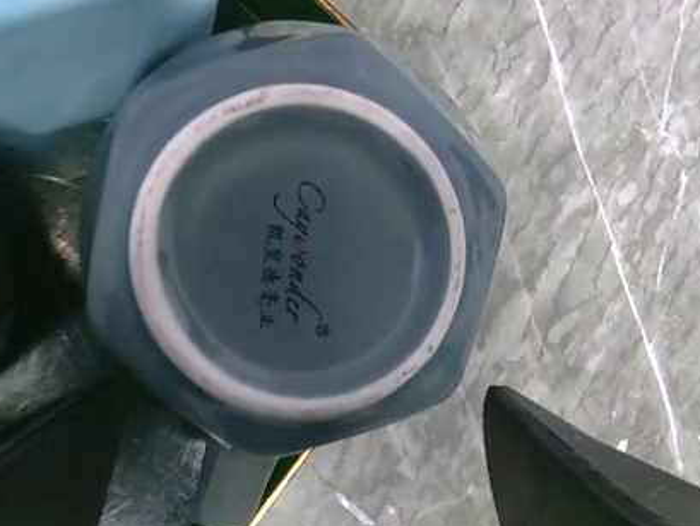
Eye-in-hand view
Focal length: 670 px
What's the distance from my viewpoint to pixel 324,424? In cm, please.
Around 9.7 cm

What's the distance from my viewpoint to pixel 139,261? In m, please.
Around 0.091 m

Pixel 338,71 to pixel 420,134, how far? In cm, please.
Around 1.4 cm

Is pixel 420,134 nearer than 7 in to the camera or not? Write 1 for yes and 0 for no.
1

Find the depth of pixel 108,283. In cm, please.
Around 9.2 cm

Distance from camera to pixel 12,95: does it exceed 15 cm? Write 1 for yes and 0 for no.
0

